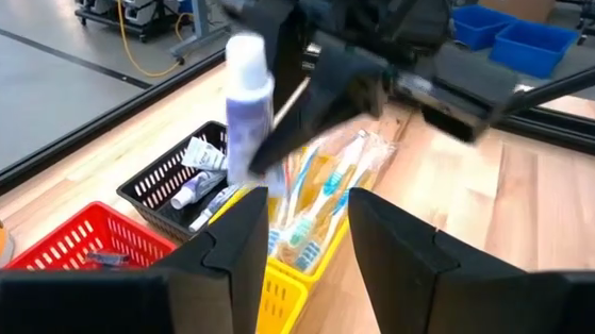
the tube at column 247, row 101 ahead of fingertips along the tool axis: 56 mm
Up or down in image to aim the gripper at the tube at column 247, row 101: up
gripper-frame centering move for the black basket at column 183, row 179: 131 mm to the left and 130 mm down
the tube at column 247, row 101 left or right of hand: left
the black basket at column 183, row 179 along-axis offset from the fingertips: 292 mm
